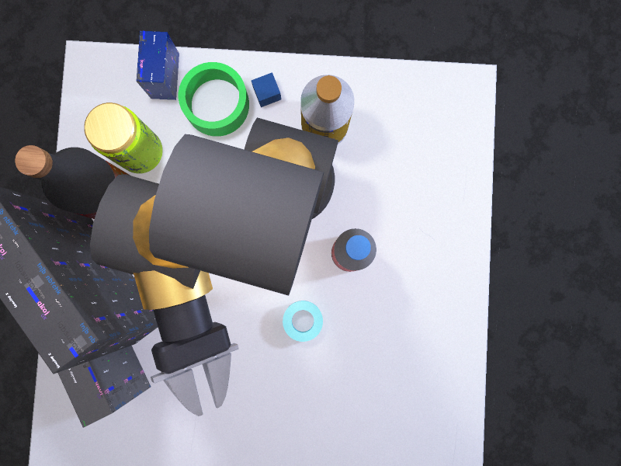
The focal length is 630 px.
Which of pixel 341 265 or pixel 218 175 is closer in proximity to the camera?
pixel 218 175

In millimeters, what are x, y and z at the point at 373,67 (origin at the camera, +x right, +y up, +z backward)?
(95, 247, -936)

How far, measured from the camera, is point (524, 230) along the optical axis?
1822 millimetres

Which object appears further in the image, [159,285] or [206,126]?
[206,126]

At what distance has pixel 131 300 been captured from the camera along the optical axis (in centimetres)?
81.3

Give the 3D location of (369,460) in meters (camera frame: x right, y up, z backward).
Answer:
(0.085, -0.325, -0.892)

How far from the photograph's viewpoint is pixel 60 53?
72.99 inches

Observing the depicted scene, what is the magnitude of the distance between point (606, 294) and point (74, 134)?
1.529 m

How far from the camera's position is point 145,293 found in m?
0.622

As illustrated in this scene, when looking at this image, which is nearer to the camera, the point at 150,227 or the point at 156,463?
the point at 150,227

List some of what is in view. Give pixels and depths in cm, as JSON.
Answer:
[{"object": "box", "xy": [157, 65], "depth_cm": 85.0}, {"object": "bottle", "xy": [354, 250], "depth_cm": 75.9}, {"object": "block", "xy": [266, 89], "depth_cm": 89.9}]

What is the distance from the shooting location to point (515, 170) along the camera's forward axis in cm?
183.5

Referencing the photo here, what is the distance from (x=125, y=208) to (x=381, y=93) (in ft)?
1.560

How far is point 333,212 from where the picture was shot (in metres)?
0.919

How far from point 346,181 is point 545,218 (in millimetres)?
1101

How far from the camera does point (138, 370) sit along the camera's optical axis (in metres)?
0.877

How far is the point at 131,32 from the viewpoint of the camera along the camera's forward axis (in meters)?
1.860

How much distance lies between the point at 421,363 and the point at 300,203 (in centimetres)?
54.7
